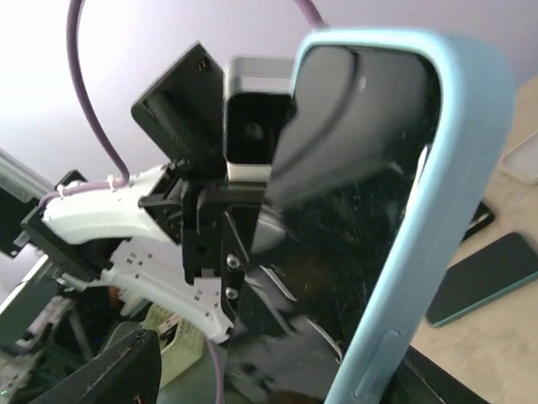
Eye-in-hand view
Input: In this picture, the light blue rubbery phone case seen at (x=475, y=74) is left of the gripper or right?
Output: right
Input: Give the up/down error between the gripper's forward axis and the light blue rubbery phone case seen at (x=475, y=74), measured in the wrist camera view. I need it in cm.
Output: up by 6.8 centimeters
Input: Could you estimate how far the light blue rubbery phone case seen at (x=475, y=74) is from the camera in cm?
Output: 5.2 centimeters
